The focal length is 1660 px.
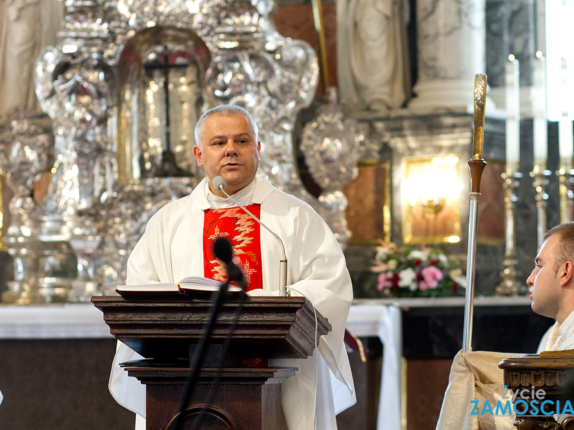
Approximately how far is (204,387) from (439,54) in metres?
11.2

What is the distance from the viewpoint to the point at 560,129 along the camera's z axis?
15.4 m

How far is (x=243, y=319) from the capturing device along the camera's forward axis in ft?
16.4

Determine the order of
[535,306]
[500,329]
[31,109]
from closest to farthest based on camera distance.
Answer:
[535,306]
[500,329]
[31,109]

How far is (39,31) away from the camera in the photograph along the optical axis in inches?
680

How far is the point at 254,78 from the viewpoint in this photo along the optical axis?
1448 centimetres

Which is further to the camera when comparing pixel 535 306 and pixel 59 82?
pixel 59 82

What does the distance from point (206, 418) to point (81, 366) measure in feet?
23.8

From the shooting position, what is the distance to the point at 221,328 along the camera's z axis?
500 centimetres

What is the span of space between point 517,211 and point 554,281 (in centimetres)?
1033

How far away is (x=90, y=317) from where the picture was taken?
1233cm

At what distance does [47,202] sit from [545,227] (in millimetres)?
4727

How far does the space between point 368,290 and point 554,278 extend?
950cm

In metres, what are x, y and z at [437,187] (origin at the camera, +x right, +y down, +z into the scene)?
(1.45, -0.26, 15.93)

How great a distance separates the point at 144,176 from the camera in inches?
602

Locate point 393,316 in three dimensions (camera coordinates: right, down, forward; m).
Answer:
(0.81, 0.77, 12.61)

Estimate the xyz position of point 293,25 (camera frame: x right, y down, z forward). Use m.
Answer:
(0.07, -2.01, 17.54)

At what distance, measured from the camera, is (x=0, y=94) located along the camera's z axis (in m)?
17.3

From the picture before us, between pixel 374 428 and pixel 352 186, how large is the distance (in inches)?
167

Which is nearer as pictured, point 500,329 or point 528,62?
point 500,329

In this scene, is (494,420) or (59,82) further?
(59,82)

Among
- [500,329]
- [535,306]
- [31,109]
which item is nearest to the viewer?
[535,306]

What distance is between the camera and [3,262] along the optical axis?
56.5ft
